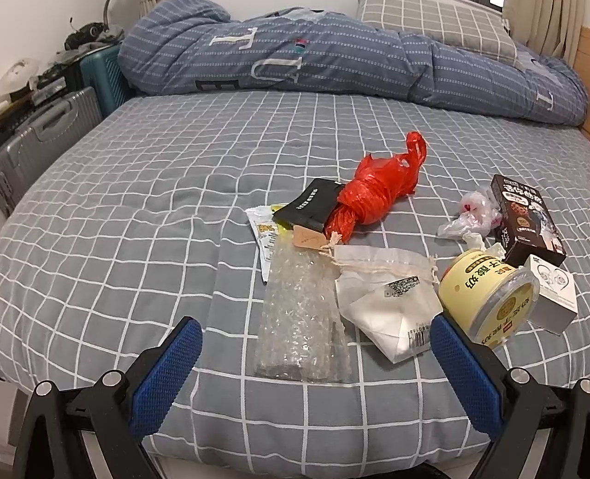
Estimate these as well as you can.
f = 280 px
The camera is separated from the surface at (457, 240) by 31.6 centimetres.
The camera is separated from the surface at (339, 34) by 65.3 centimetres.
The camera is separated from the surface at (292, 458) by 18.0 centimetres.
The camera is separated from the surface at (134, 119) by 68.9 centimetres.
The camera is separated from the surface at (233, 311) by 24.8 centimetres.
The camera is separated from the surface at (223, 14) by 84.1 centimetres.
